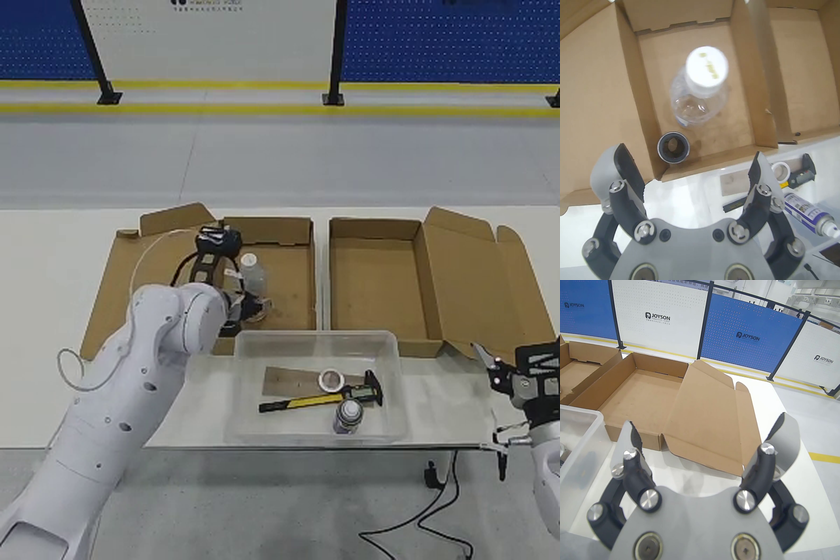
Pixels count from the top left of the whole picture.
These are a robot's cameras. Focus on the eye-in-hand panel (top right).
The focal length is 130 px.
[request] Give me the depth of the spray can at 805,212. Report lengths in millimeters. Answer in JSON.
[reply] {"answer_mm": 234}
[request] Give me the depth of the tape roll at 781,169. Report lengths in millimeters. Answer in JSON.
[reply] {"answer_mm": 295}
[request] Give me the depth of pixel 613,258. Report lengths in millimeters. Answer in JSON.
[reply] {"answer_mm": 57}
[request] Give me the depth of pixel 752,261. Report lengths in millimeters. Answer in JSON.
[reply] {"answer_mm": 49}
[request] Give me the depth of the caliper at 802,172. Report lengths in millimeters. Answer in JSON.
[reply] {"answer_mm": 288}
